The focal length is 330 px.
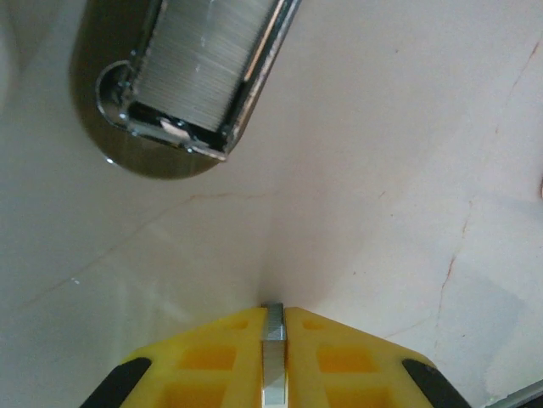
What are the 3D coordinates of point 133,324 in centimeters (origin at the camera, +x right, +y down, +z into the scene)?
(-3.0, 2.7, 7.4)

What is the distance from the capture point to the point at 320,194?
0.266ft

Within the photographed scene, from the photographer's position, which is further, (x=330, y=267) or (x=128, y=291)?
(x=330, y=267)

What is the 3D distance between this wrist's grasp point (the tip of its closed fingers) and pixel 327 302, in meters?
0.018

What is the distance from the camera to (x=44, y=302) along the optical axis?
63 mm

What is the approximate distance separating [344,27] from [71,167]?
0.057 metres

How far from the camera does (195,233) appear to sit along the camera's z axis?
2.78 inches

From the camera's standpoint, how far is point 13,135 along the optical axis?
0.164ft

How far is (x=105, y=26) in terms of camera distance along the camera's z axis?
0.049m

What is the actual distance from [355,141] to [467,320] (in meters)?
0.123

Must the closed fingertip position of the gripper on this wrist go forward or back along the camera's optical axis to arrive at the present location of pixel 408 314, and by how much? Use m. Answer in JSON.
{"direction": "forward", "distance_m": 0.032}

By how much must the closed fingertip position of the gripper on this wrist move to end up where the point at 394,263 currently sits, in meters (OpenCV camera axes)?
(0.039, -0.015, 0.013)

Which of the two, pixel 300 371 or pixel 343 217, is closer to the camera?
pixel 300 371

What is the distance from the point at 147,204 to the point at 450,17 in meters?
0.079

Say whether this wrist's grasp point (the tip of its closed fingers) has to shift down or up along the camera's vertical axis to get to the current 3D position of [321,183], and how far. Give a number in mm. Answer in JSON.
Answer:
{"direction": "up", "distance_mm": 39}

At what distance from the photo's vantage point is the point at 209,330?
3.00 inches

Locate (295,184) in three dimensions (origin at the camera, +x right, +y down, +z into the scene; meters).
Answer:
(0.006, -0.004, 0.077)

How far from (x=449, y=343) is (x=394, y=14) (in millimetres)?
147

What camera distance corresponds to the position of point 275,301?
9.0cm

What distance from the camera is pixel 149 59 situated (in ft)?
0.128

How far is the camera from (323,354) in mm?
70

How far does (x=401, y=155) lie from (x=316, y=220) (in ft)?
0.094

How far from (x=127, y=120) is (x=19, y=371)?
0.060 metres

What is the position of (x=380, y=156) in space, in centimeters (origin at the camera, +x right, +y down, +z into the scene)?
(2.8, -1.2, 8.5)

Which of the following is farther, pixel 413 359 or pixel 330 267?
pixel 330 267
